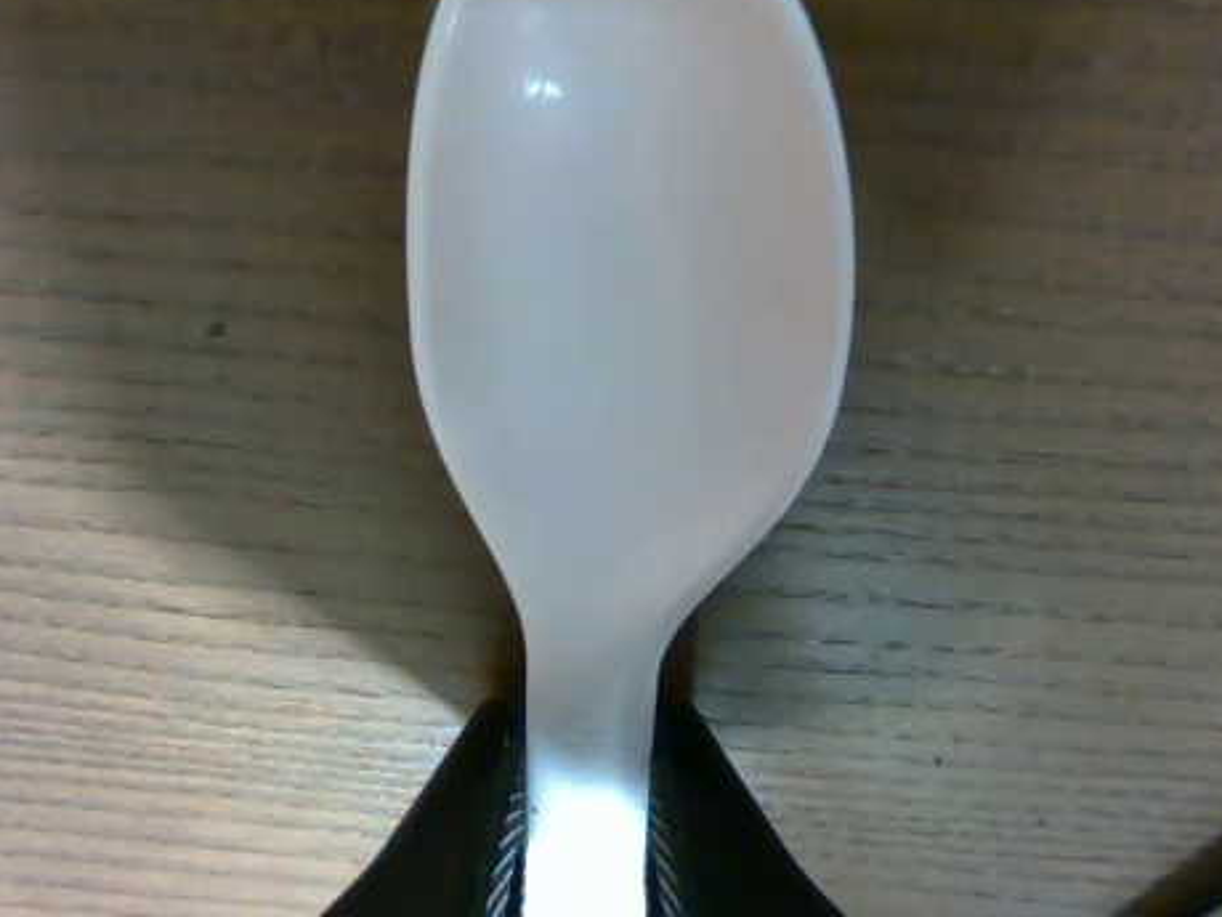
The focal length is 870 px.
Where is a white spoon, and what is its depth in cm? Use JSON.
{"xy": [633, 213], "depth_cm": 6.5}
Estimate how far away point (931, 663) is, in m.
0.09
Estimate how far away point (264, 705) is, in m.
0.10
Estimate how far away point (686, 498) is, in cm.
7.6
